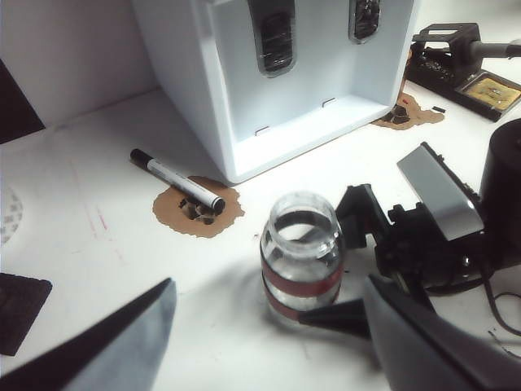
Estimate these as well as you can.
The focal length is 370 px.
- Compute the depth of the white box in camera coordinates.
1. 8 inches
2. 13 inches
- 2
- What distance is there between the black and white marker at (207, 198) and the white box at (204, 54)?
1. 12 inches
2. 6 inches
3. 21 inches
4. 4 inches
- 2
